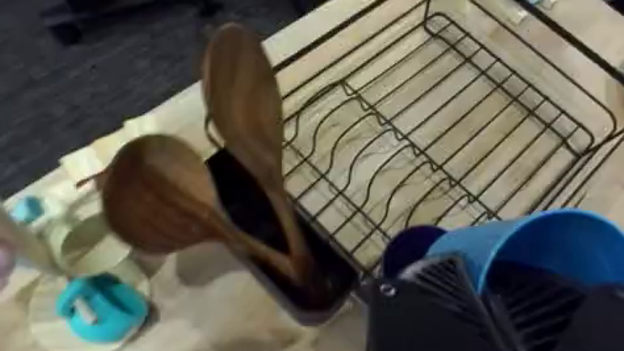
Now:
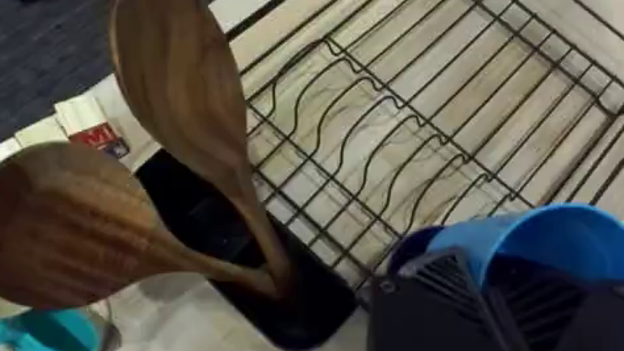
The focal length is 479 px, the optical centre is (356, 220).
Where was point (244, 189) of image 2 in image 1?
[278, 186]
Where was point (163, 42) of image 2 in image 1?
[232, 73]
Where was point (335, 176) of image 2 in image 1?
[343, 192]
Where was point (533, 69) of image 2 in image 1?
[512, 114]
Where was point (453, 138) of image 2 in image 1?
[443, 167]
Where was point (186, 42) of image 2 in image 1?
[246, 74]
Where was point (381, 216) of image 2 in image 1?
[380, 226]
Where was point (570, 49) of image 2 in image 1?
[543, 100]
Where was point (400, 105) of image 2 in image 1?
[400, 138]
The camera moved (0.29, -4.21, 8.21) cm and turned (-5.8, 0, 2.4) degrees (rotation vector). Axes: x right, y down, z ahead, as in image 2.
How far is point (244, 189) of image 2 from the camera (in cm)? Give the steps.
Match in image 1: (278, 186)
Lens distortion: small
Corrected for the turn = (278, 186) rotated by (5.8, 0, -2.4) degrees = (275, 140)
Shift in y = 140 - 189 = -49 px
Pixels from centre = 140 - 220 = -80 px
Depth = (focal length * move down - pixels from centre * move ahead) / shift = (479 * (-4.21) - (-80) * 8.21) / (-49) = (-2016.59 - (-656.8)) / (-49) = -1359.79 / (-49) = 27.8 cm
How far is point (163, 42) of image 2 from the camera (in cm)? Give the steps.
Match in image 1: (232, 73)
Lens distortion: small
Corrected for the turn = (232, 73) rotated by (5.8, 0, -2.4) degrees = (220, 24)
Shift in x = 220 - 163 = 57 px
Pixels from centre = 220 - 356 = -136 px
Depth = (focal length * move right - pixels from centre * move ahead) / shift = (479 * 0.29 - (-136) * 8.21) / 57 = (138.91 - (-1116.56)) / 57 = 1255.47 / 57 = 22.0 cm
